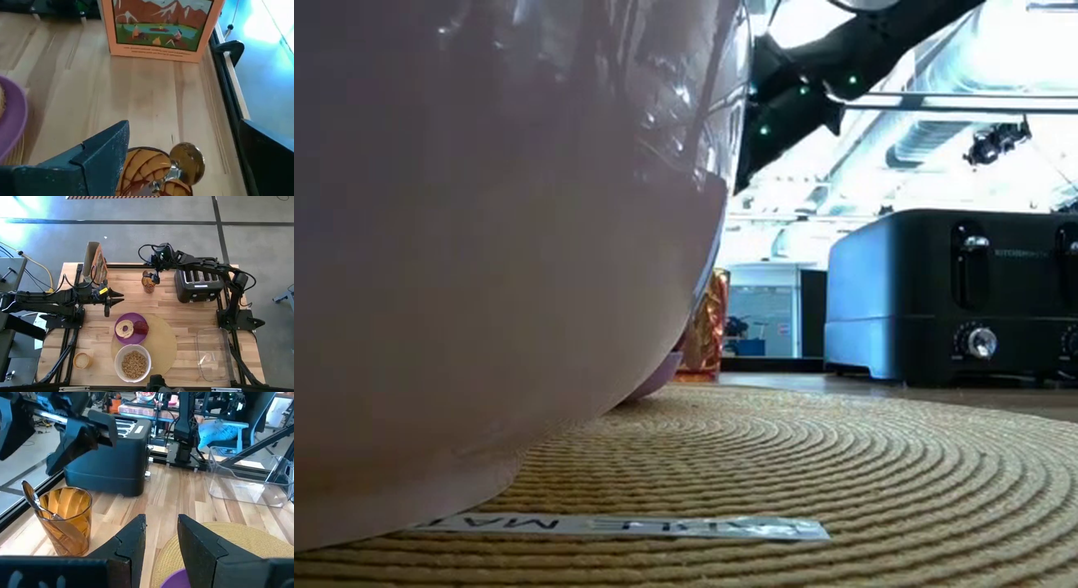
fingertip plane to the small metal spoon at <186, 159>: 0.021 meters.
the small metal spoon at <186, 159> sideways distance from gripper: 0.005 meters to the right.
